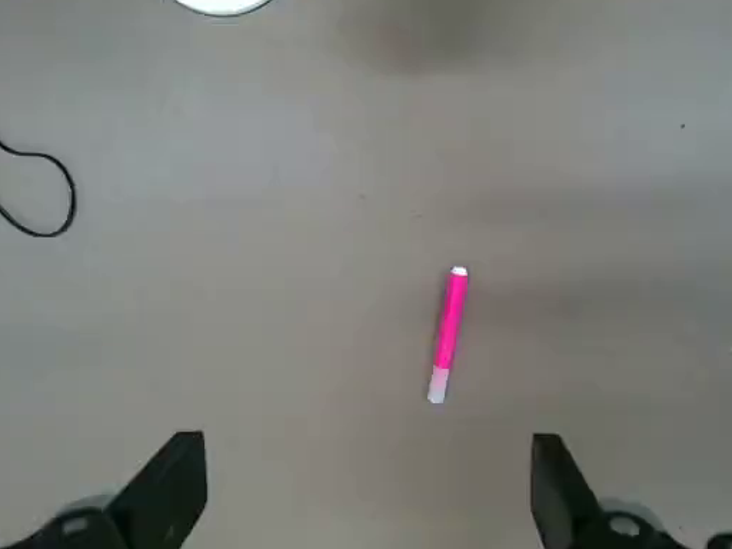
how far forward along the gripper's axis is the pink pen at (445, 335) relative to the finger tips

36.1 cm

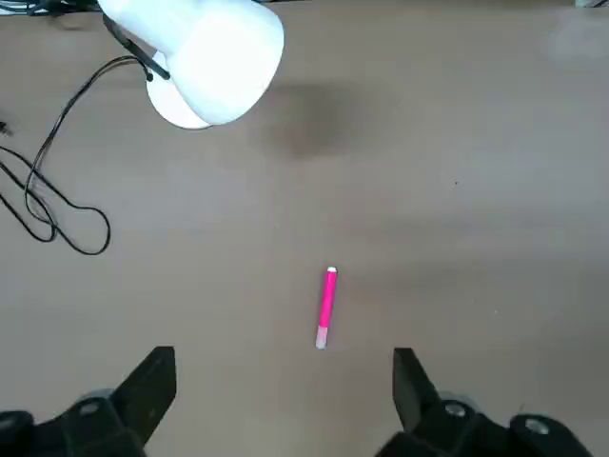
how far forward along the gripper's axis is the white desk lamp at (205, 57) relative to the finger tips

15.5 cm

